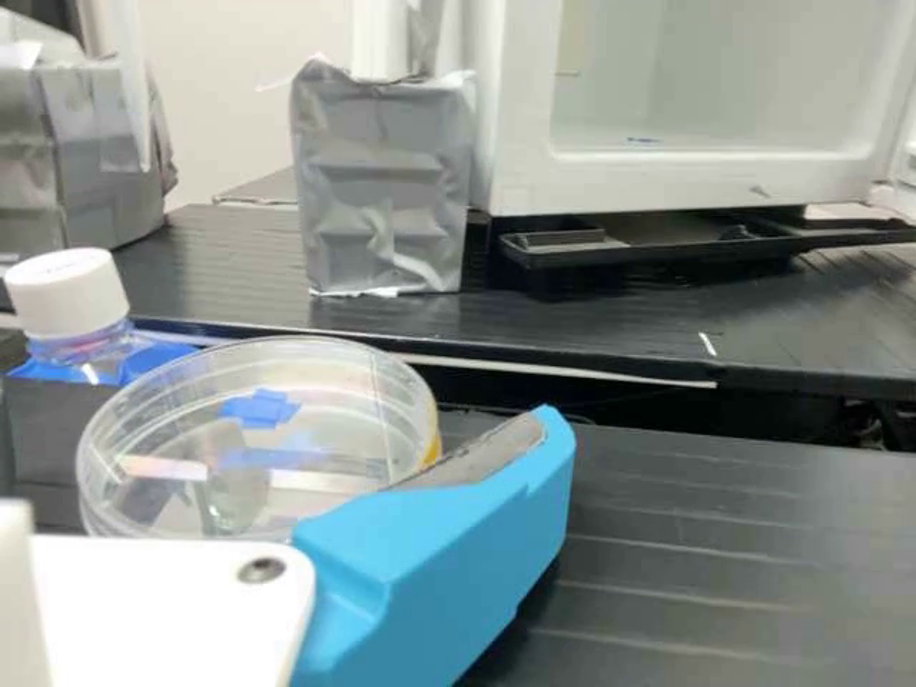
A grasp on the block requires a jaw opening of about 9.3 cm.
